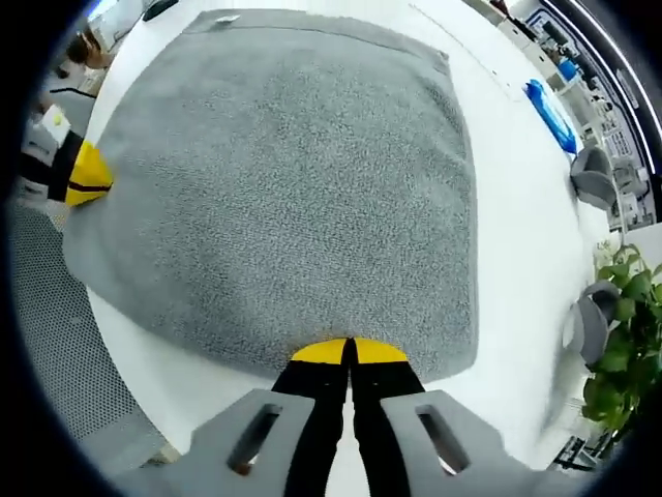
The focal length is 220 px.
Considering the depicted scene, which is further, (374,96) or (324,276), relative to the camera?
(374,96)

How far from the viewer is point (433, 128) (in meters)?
0.15

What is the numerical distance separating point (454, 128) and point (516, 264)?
5.47 inches

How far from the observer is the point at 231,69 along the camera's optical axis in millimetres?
128

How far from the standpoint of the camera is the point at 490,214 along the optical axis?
15.7 centimetres

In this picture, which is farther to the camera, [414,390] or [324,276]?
[324,276]

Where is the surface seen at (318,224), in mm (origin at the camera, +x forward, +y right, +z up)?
(128, -14, 11)

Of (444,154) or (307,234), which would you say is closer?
(307,234)

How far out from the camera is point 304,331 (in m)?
0.12

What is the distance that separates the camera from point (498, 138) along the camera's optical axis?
0.586 feet

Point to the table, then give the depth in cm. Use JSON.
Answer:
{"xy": [517, 238], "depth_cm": 16.2}

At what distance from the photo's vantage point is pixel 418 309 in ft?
0.43

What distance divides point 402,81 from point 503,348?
0.870 ft

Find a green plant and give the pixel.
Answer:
[621, 347]

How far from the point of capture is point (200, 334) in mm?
103

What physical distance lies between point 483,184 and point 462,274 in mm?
85

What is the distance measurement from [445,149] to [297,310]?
0.531 ft

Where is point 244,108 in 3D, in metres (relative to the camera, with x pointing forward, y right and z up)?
(0.128, -0.073, 0.099)

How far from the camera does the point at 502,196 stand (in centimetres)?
16.4
